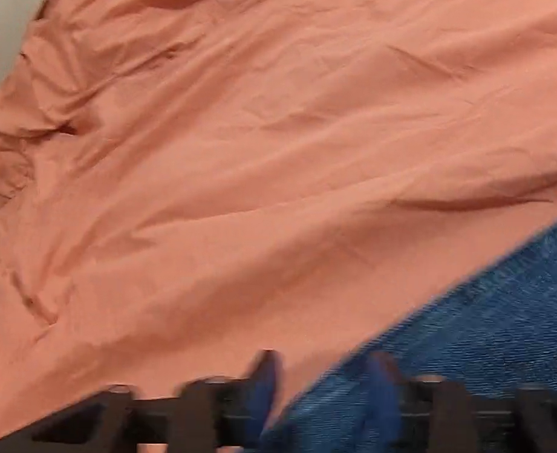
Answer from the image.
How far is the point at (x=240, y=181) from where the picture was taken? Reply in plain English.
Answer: Maybe 313mm.
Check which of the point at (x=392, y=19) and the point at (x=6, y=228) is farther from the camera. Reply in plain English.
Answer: The point at (x=6, y=228) is the more distant one.
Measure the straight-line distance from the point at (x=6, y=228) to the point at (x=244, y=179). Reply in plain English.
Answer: Around 484mm.
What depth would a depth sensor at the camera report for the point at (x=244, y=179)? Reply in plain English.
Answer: Maybe 312mm.
